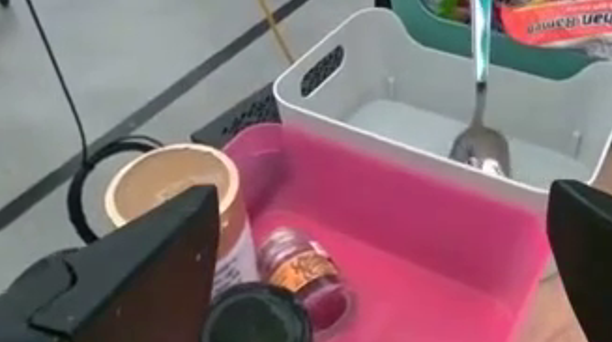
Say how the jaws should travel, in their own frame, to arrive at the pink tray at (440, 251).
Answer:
2.2 inches right; 5.7 inches down; 7.7 inches forward
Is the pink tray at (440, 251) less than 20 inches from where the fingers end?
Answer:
yes
